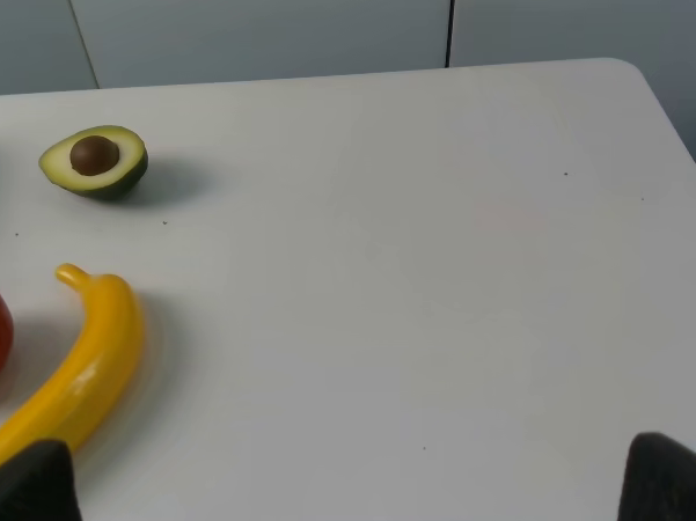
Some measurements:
Query: Suppose someone pokes the banana so it slides right in the picture; does it go toward the centre or away from the centre of the frame?
Result: toward the centre
Query: If one sentence says the banana is not left of centre and another says the banana is not right of centre, which sentence is wrong, the second or the first?
Result: the first
